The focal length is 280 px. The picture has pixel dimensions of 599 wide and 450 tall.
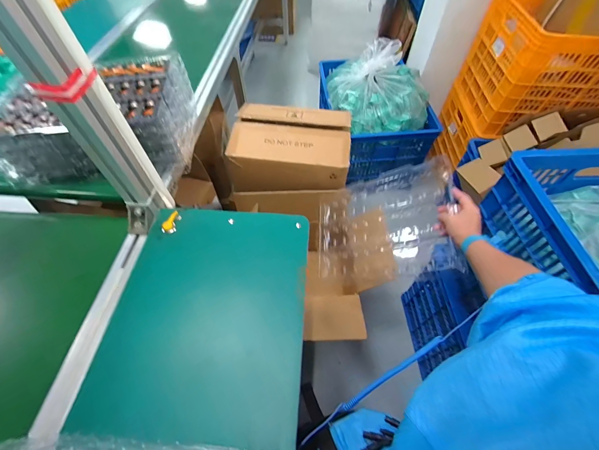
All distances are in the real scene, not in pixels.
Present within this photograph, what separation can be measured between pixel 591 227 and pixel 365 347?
79.0 centimetres

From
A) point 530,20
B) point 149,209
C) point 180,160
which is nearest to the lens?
point 149,209

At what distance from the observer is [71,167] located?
1.974 ft

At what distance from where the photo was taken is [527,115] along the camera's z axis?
125.3cm

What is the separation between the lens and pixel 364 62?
1.417 meters

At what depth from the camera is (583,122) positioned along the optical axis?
1072 mm

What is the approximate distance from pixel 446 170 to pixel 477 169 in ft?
2.351

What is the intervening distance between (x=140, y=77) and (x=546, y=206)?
35.66 inches

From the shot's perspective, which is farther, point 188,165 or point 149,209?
point 188,165

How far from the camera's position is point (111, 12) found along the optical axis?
191.5 cm

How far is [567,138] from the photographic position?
1.040 m

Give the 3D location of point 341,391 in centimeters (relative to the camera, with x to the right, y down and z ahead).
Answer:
(16.3, 64.1, 106.2)

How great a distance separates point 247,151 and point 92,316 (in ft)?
2.115

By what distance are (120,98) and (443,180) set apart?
2.455ft

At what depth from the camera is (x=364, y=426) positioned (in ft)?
1.426

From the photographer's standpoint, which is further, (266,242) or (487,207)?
(487,207)

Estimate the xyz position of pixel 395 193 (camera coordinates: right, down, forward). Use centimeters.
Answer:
(25.9, -8.5, 74.3)

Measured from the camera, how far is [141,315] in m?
0.475

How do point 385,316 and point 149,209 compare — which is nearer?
point 149,209

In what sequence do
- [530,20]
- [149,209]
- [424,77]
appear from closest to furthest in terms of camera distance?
[149,209] < [530,20] < [424,77]

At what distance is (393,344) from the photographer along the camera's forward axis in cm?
110.0

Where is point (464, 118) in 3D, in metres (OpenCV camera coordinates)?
(0.913, -0.586, 1.526)

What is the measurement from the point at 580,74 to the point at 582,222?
1050mm
